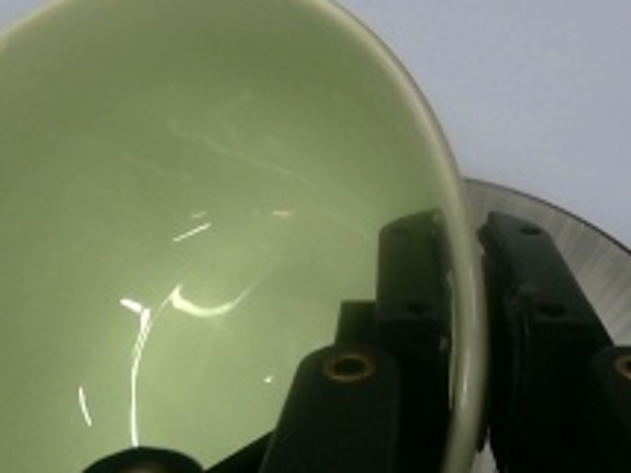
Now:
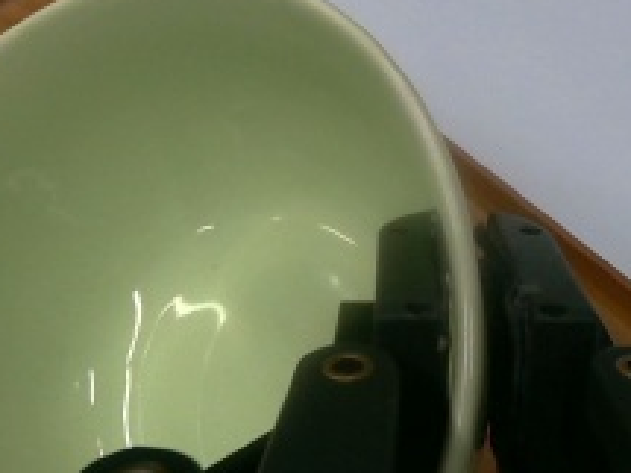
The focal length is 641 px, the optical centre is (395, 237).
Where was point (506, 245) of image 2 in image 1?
on the gripper
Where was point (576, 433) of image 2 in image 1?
on the gripper
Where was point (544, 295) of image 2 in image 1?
on the gripper
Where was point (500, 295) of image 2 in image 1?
on the gripper
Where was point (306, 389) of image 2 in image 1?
on the gripper
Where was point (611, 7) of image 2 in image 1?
out of view
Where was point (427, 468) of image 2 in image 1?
on the gripper
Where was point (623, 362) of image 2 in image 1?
on the gripper
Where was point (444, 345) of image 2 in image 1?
on the gripper
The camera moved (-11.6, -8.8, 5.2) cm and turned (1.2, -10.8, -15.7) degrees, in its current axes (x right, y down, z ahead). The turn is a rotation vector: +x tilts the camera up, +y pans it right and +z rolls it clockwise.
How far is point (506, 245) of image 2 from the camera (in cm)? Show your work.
Match in image 1: it moves with the camera, so can't triangulate
Depth ≈ 9.4 cm
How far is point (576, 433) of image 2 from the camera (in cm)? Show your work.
Match in image 1: it moves with the camera, so can't triangulate
Depth ≈ 7.3 cm
